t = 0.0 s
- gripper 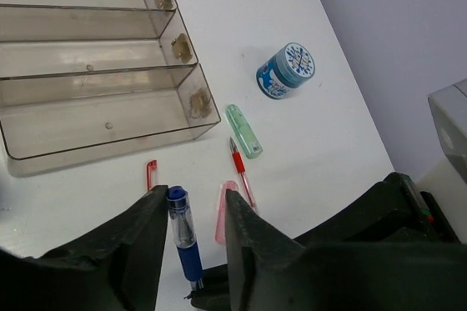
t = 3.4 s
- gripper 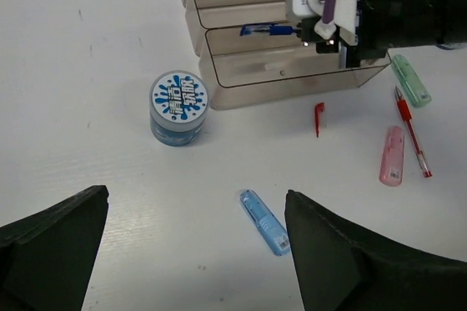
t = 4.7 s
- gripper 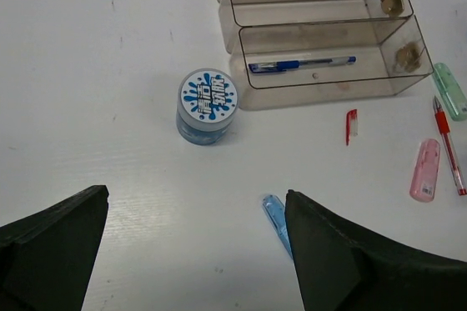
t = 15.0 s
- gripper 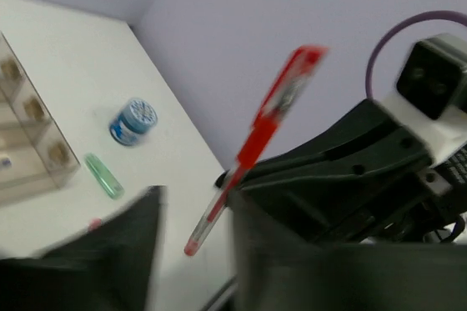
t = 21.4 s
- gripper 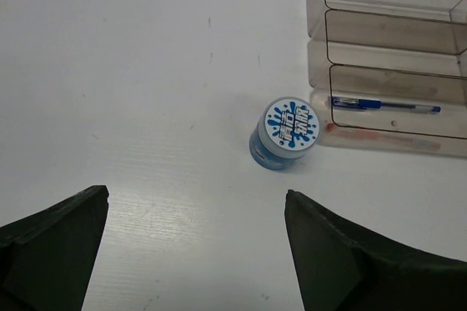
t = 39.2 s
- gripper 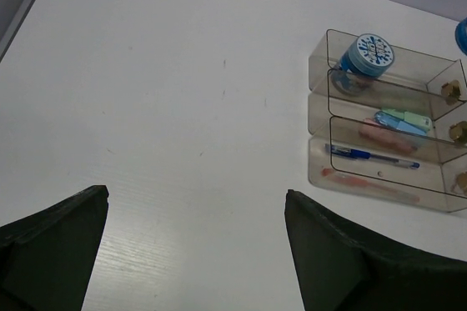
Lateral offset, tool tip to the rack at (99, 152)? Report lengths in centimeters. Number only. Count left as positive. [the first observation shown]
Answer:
11
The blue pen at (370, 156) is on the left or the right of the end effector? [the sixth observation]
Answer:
right
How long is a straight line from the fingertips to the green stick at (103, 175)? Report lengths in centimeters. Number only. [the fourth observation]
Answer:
42
